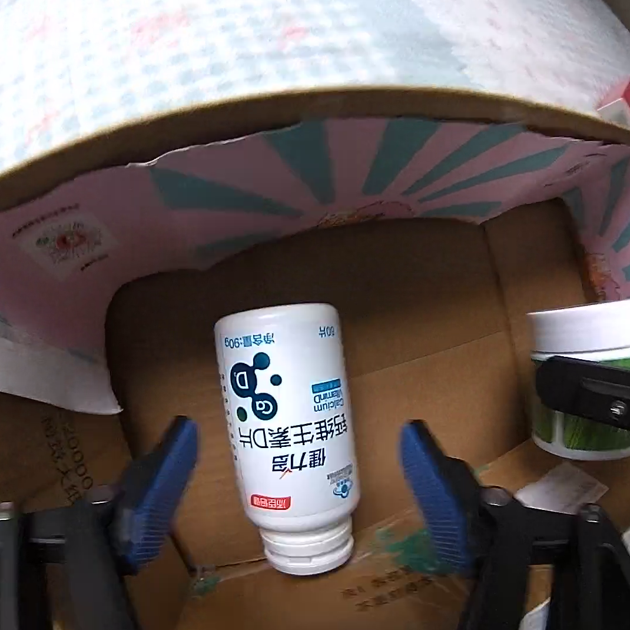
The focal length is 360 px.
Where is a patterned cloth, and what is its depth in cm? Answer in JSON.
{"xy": [200, 40], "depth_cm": 16.1}
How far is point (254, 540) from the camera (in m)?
0.15
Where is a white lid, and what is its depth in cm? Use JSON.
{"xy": [563, 330], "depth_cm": 11.5}
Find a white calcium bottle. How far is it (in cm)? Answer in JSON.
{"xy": [285, 386], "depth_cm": 12.0}
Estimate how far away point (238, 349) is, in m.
0.12
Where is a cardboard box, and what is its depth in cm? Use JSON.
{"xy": [433, 301], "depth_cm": 16.8}
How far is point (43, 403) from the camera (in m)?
0.10
